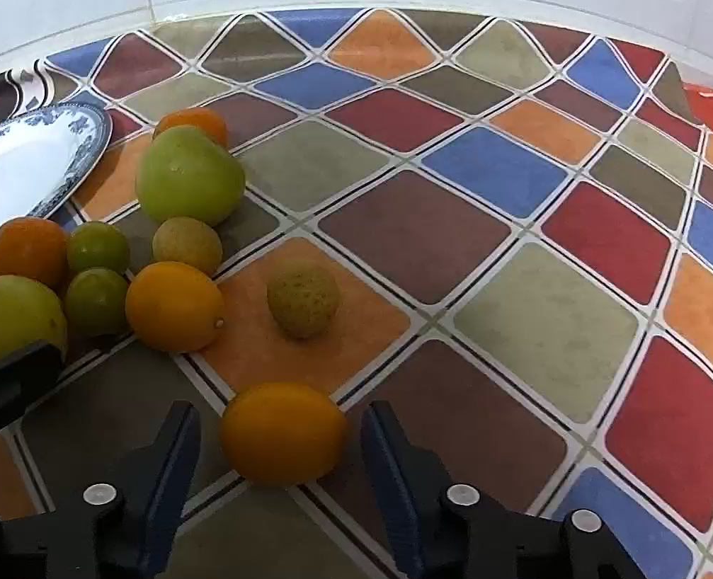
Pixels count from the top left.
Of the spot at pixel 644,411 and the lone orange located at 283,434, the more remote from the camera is the spot at pixel 644,411.
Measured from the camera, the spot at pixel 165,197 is 6.5 in away.
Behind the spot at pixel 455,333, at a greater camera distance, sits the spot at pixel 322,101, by 4.6 in.
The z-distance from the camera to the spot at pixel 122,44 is 11.8 in.
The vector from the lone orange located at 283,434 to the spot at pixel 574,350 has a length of 4.7 in.
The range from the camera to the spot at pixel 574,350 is 6.3 in.
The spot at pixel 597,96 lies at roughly 12.7 in from the camera.
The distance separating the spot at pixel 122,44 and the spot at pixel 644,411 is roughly 17.3 in.
